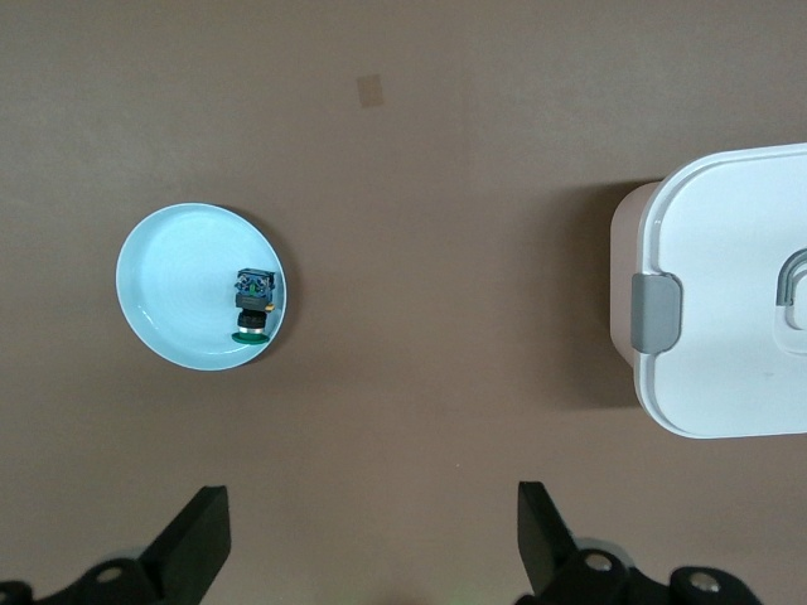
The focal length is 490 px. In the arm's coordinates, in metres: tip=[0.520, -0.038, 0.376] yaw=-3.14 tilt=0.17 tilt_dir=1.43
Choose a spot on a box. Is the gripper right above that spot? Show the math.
Box: pixel (731, 315)
Spot straight below the gripper: (406, 275)
Offset right in the image ≈ 0.263 m
Offset up in the image ≈ -0.006 m
Image right, in the arm's axes = (cos(yaw), sin(yaw)) = (cos(-3.14), sin(-3.14)) = (-1.000, -0.002)
Image up, in the arm's axes = (-sin(yaw), cos(yaw)) = (0.002, -1.000)
Move = offset right * image right + offset up * image up = 0.263 * (-1.000, -0.002) + (-0.006) * (0.002, -1.000) = (-0.263, 0.005) m
Target = tip + move = (0.520, -0.038) + (-0.263, 0.005) = (0.257, -0.033) m
Distance to move = sqrt((-0.263)^2 + 0.005^2) = 0.263 m
Lined up (within 0.02 m)? 0.263 >= 0.02, so no
